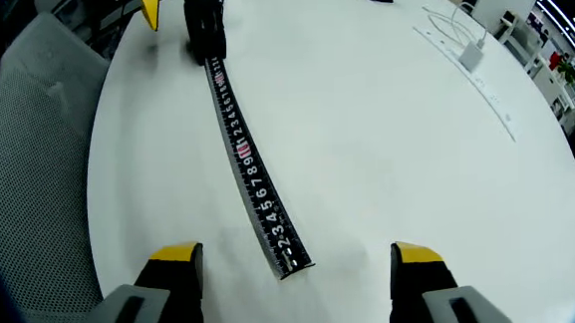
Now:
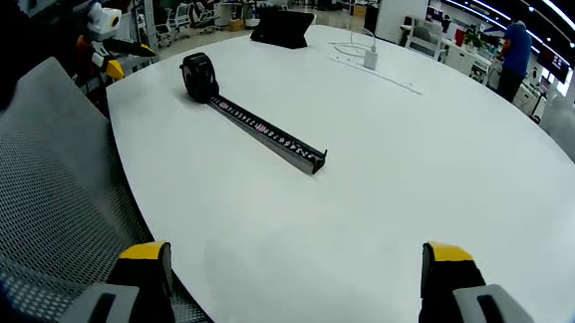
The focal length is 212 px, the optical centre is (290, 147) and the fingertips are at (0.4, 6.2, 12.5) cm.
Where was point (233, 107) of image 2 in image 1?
[230, 83]
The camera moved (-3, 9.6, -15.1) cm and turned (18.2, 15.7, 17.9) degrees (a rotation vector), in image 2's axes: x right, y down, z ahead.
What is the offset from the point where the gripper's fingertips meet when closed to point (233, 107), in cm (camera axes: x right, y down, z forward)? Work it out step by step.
Match in image 1: (230, 83)
Lens distortion: small
Without the rotation = (230, 83) rotated by (-18.2, -15.7, -17.9) degrees = (155, 181)
Shift in x = 155 - 233 = -78 px
Pixels from centre = 155 - 290 = -135 px
Depth = (focal length · move right - pixels from centre · move ahead) / shift = (212 · (-3) - (-135) · (-15.1)) / (-78) = (-636 - 2038.5) / (-78) = -2674.5 / (-78) = 34.3 cm
Right of the camera ≈ -9.6 cm
Down from the camera ≈ -6.8 cm
Offset = (right, down, depth) - fingertips = (-9.6, -6.8, 34.3) - (0.4, 6.2, 12.5) = (-10.0, -13.0, 21.8) cm
Would the fingertips close on that exact spot? no
